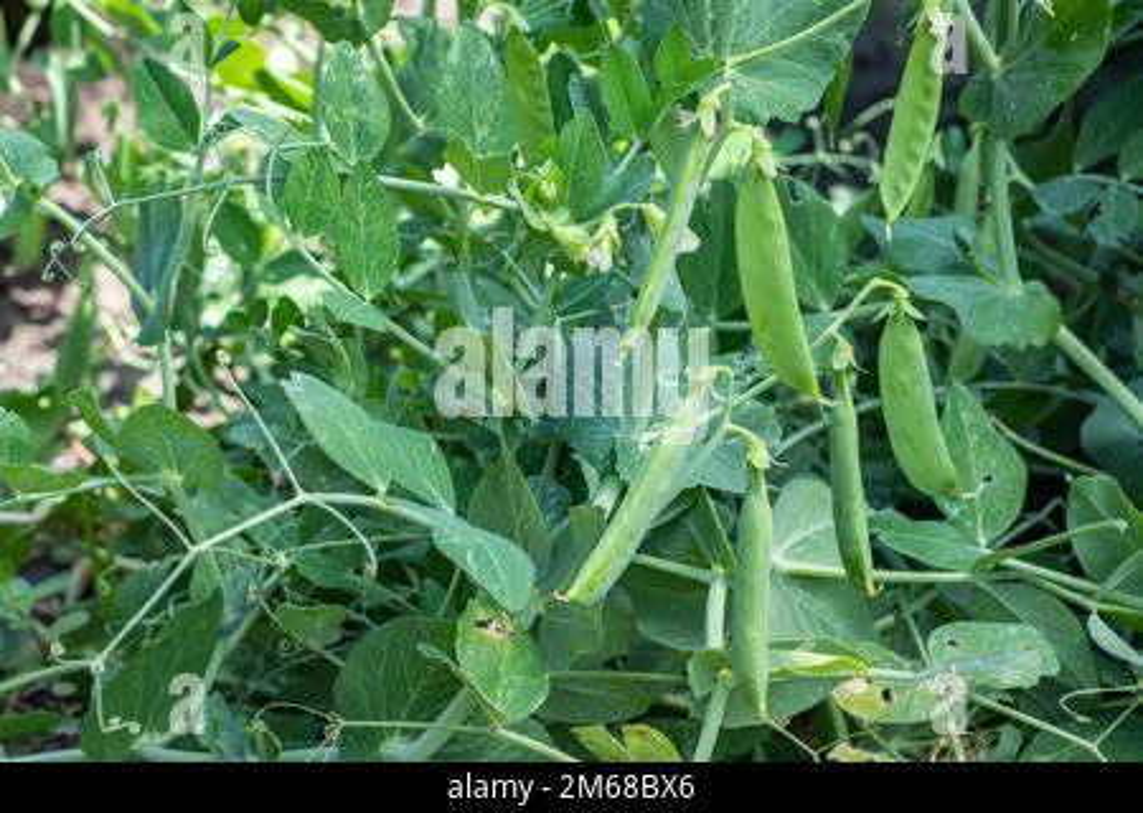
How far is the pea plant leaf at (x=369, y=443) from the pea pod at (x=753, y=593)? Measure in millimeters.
122 millimetres
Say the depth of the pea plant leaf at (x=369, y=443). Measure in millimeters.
797 millimetres
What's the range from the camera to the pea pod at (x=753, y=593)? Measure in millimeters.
785 millimetres
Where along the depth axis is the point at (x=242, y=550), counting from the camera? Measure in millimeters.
903 millimetres
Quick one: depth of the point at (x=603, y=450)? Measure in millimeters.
847 millimetres
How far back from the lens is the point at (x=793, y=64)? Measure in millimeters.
861 millimetres
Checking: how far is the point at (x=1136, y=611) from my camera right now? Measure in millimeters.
863 millimetres
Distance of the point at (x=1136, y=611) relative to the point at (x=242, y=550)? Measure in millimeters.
296 millimetres
